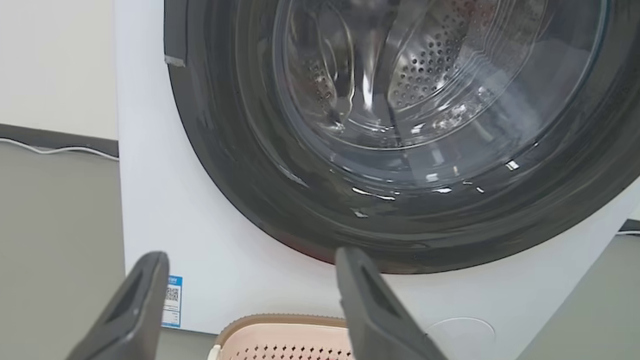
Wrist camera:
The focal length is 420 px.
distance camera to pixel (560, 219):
53 cm
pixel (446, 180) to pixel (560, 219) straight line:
13 cm
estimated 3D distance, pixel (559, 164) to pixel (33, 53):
128 cm
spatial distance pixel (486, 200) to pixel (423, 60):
18 cm
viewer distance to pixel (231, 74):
46 cm
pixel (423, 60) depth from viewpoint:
52 cm
